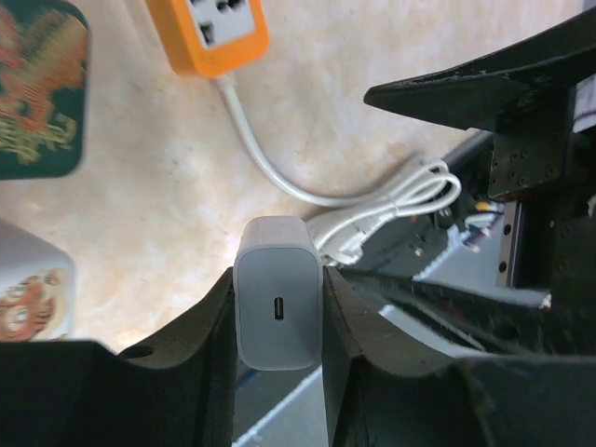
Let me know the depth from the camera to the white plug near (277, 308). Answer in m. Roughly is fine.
0.12 m.
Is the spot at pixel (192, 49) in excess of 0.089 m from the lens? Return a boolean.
True
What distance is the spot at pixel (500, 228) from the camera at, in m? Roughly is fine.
0.57 m.
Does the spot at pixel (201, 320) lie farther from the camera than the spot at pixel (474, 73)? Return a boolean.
False
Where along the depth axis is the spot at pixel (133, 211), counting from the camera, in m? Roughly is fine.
0.24 m.
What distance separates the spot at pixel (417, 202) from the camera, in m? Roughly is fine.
0.38 m.
